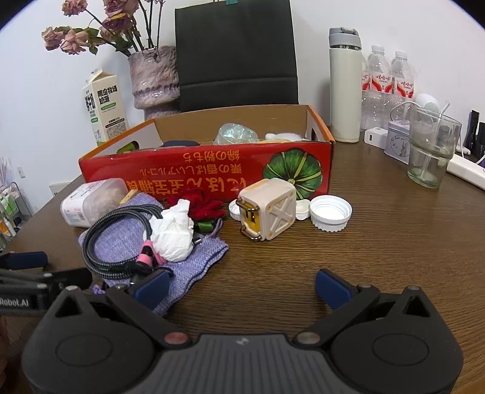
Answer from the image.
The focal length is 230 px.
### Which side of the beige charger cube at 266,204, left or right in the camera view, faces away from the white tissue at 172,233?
right

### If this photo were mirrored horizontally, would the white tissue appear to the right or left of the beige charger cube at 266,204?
right

